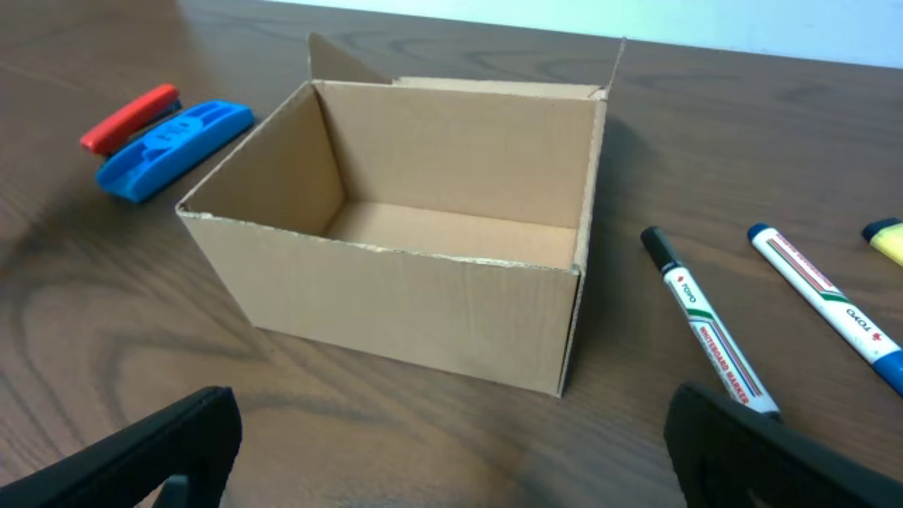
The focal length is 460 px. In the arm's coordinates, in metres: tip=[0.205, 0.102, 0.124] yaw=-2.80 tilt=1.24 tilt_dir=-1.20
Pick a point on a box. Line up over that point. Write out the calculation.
Box: at (387, 219)
Going straight down, the gripper lands: below the picture
Error right in the picture ≈ -0.059 m
Error up in the picture ≈ 0.219 m
Picture right, in the arm's axes = (cos(yaw), sin(yaw)) = (cos(-2.80), sin(-2.80)) = (-0.942, -0.335)
Picture up, in the arm's axes = (-sin(yaw), cos(yaw)) = (0.335, -0.942)
Move = error right * picture right + error up * picture up = -0.059 * (-0.942, -0.335) + 0.219 * (0.335, -0.942) = (0.129, -0.187) m
New position = tip + move = (0.205, 0.102) + (0.129, -0.187) = (0.334, -0.085) m
Length of the move = sqrt(0.129^2 + (-0.187)^2) = 0.227 m
Lined up before the move (within 0.02 m)? 0.227 >= 0.02, so no
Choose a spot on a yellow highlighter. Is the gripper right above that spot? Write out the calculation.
Yellow highlighter: at (882, 233)
Going straight down, the gripper lands: below the picture
Error right in the picture ≈ 0.258 m
Error up in the picture ≈ 0.168 m
Picture right, in the arm's axes = (cos(yaw), sin(yaw)) = (cos(-2.80), sin(-2.80)) = (-0.942, -0.335)
Picture up, in the arm's axes = (-sin(yaw), cos(yaw)) = (0.335, -0.942)
Move = error right * picture right + error up * picture up = 0.258 * (-0.942, -0.335) + 0.168 * (0.335, -0.942) = (-0.187, -0.245) m
New position = tip + move = (0.205, 0.102) + (-0.187, -0.245) = (0.018, -0.143) m
Length of the move = sqrt((-0.187)^2 + (-0.245)^2) = 0.308 m
Lined up (within 0.02 m)? 0.308 >= 0.02, so no
